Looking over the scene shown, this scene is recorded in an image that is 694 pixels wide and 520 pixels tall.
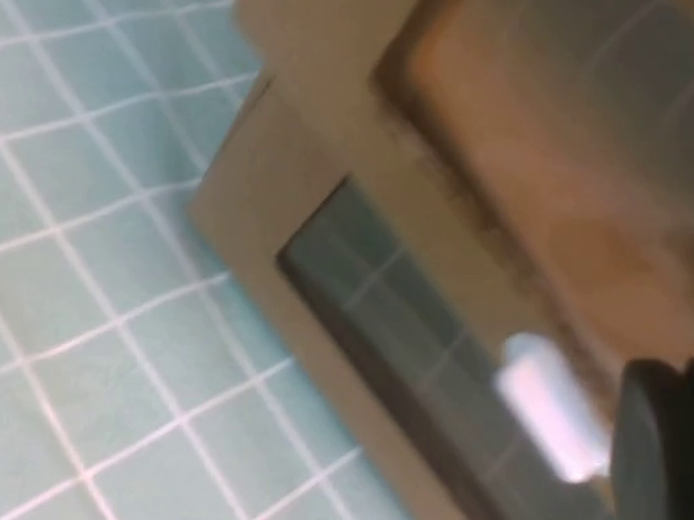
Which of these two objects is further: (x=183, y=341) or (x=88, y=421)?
(x=183, y=341)

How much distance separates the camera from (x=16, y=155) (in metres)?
0.359

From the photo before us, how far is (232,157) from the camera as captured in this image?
33.2 centimetres

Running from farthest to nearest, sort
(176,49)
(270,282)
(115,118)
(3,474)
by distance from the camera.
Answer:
1. (176,49)
2. (115,118)
3. (270,282)
4. (3,474)

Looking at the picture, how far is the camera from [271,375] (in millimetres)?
355

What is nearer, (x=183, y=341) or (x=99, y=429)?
(x=99, y=429)

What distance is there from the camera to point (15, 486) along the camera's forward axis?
0.947 feet

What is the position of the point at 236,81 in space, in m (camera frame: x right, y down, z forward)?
(-0.059, -0.095, 0.441)

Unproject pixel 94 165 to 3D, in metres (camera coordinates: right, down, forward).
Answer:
(-0.114, -0.042, 0.373)

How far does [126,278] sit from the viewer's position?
13.78 inches

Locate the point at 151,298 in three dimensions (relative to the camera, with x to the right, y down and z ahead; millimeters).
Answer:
(-83, 16, 350)

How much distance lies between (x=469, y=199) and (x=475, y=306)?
2.9cm

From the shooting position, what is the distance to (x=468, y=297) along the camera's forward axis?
216 mm

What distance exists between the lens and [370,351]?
0.332 metres

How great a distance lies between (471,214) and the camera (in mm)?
206

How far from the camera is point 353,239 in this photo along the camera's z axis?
314 mm

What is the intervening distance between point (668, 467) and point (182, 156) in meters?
0.349

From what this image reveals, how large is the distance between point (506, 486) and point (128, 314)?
0.168 meters

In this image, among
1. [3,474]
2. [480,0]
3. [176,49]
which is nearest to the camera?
[480,0]

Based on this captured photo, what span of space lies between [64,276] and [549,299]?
21.3 cm

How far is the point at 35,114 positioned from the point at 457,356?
218mm

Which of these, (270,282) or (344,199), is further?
(270,282)

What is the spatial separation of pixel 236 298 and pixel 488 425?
126 mm
